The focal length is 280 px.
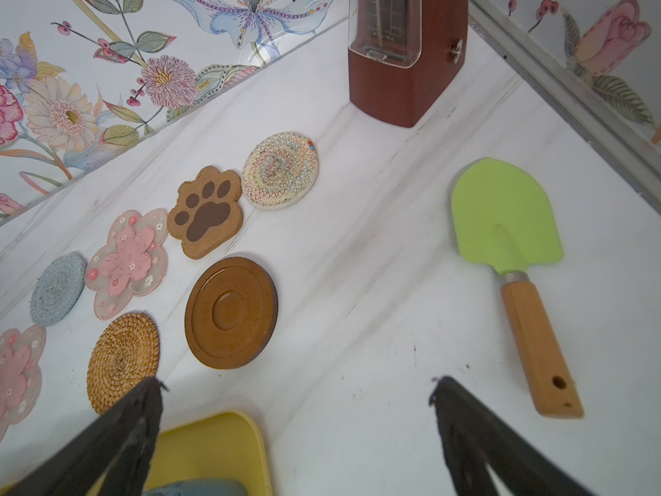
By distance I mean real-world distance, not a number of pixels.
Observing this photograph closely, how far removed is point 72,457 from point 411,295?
238mm

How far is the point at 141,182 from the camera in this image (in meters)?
0.41

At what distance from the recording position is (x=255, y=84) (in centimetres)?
41.2

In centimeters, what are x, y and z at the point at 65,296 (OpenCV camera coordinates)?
(-39.3, 6.7, 36.4)

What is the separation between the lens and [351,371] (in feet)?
0.82

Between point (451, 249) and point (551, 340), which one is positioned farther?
point (451, 249)

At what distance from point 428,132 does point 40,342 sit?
572 millimetres

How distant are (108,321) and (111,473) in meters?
0.35

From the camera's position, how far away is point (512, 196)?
0.26 meters

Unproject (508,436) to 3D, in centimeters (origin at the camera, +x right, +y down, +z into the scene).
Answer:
(4.2, 4.2, 7.5)

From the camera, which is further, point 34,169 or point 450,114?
point 34,169

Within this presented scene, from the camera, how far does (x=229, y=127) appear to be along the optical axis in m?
0.40

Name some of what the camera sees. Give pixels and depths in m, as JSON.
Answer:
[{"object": "green spatula", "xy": [506, 215], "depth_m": 0.258}]

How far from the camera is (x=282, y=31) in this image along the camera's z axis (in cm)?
43.4

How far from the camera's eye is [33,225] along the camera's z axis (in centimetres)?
45.1

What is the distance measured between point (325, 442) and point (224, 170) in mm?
318

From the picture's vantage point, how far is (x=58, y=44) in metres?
0.34

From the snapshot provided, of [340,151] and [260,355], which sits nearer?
[260,355]
